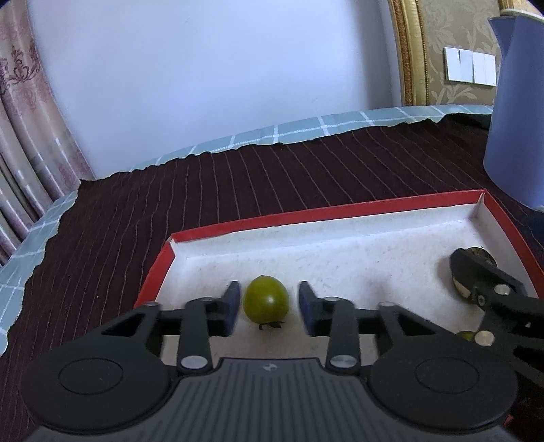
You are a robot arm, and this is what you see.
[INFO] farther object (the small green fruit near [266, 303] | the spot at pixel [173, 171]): the spot at pixel [173, 171]
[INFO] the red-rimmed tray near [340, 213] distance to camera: 21 cm
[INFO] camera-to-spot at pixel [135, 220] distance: 34 cm
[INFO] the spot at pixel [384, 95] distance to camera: 61 cm
